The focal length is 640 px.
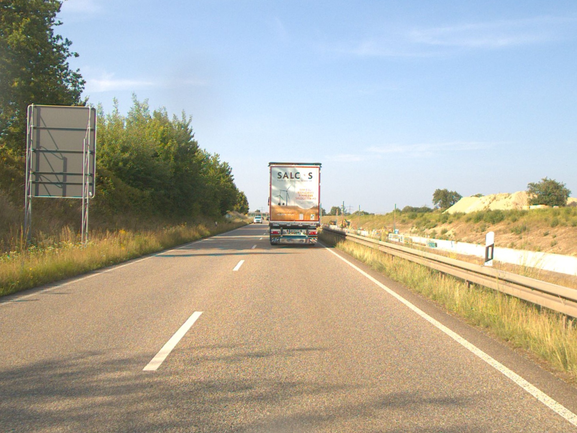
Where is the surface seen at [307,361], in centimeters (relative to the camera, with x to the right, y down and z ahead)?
(21, 148, 681)

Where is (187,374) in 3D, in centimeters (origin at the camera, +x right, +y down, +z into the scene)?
(-100, 148, 628)

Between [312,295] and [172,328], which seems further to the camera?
[312,295]

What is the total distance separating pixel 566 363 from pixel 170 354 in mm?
4177

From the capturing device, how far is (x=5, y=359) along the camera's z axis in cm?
688

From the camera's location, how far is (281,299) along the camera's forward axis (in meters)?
12.0

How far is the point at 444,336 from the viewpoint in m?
8.34

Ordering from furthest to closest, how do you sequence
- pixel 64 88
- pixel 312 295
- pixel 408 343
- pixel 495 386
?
1. pixel 64 88
2. pixel 312 295
3. pixel 408 343
4. pixel 495 386

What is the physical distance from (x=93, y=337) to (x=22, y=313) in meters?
2.87

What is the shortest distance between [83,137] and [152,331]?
16.2 meters

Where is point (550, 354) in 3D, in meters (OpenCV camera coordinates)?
(2.89, 1.45, 6.98)

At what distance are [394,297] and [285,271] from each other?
19.7 ft

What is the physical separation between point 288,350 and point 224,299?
452cm

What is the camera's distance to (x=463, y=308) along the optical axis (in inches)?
406

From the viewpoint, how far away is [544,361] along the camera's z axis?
22.9 ft

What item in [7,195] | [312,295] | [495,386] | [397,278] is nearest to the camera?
[495,386]

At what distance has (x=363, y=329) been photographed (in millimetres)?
8842

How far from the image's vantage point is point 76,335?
8300 millimetres

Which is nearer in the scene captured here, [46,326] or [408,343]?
[408,343]

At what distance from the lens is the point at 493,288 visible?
9517 millimetres

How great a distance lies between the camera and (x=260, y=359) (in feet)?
22.8

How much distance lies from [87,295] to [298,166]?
63.2ft

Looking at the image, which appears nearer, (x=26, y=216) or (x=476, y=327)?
(x=476, y=327)
